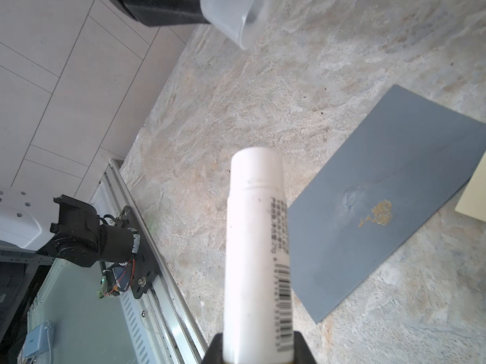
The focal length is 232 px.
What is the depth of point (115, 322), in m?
0.45
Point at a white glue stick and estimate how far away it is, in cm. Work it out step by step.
Pixel: (254, 241)
Opposite edges: (225, 275), (289, 275)
Size in the image = 289 − 225 = 64 px
Actual size ≈ 2.3 cm
Depth = focal length × actual size ÷ size in the image = 232 × 2.3 ÷ 64 = 8.3 cm
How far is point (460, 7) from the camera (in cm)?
22.8
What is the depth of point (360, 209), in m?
0.24
